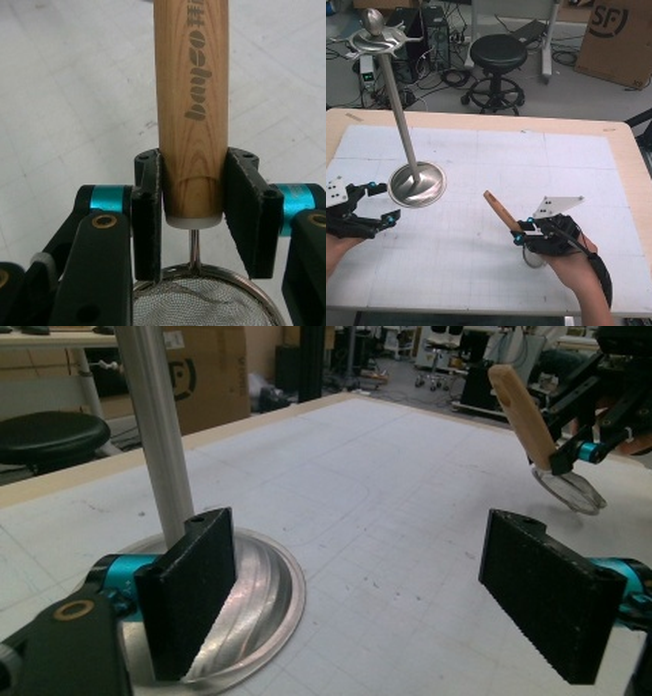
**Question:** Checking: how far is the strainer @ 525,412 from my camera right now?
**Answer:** The photo places the strainer @ 525,412 at a depth of 0.254 metres.

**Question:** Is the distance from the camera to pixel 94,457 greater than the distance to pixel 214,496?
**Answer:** yep

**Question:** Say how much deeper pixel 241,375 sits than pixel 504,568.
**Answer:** In this image, pixel 241,375 is behind pixel 504,568 by roughly 1.773 metres.

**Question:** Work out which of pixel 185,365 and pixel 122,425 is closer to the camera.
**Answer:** Out of pixel 185,365 and pixel 122,425, closest to the camera is pixel 185,365.

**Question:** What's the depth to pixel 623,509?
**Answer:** As far as I can tell, pixel 623,509 is 0.366 metres from the camera.

